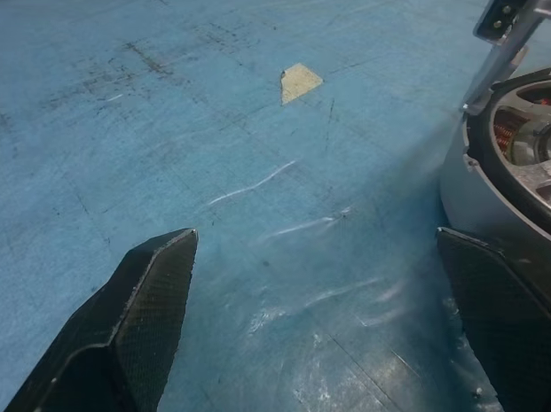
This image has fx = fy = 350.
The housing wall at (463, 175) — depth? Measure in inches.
4 inches
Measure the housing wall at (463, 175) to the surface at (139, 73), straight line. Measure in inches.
7 inches
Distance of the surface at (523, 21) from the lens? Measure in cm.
9 centimetres
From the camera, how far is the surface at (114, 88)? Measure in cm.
19 centimetres
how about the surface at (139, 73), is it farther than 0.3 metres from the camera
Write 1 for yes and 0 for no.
0
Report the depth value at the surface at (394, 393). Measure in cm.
9 centimetres
